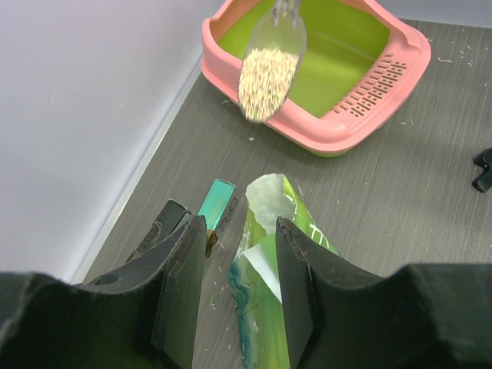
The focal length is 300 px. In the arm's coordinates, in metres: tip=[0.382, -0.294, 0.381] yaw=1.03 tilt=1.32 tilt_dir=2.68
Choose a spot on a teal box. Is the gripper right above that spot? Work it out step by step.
Teal box: at (216, 203)
Going straight down, the gripper lands at: (303, 291)
Gap right in the image ≈ -0.128 m
Gap up in the image ≈ 0.139 m
Image right, in the arm's axes = (cos(yaw), sin(yaw)) = (cos(1.03), sin(1.03)) = (0.515, 0.857)
Image up, in the arm's axes = (-sin(yaw), cos(yaw)) = (-0.857, 0.515)
Move = gap right × image right + gap up × image up = -0.128 × (0.515, 0.857) + 0.139 × (-0.857, 0.515) = (-0.185, -0.038) m
New position = tip + move = (0.382, -0.294) + (-0.185, -0.038) = (0.197, -0.332) m
Distance to move = √((-0.185)² + (-0.038)²) = 0.189 m
Lined up (within 0.02 m)? 0.189 ≥ 0.02, so no
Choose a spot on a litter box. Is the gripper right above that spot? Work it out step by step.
Litter box: at (342, 132)
Going straight down, the gripper lands at: (303, 291)
Gap right in the image ≈ 0.083 m
Gap up in the image ≈ 0.211 m
Image right, in the arm's axes = (cos(yaw), sin(yaw)) = (cos(1.03), sin(1.03)) = (0.515, 0.857)
Image up, in the arm's axes = (-sin(yaw), cos(yaw)) = (-0.857, 0.515)
Move = gap right × image right + gap up × image up = 0.083 × (0.515, 0.857) + 0.211 × (-0.857, 0.515) = (-0.138, 0.180) m
New position = tip + move = (0.382, -0.294) + (-0.138, 0.180) = (0.244, -0.114) m
Distance to move = √((-0.138)² + 0.180²) = 0.227 m
Lined up (within 0.02 m)? 0.227 ≥ 0.02, so no
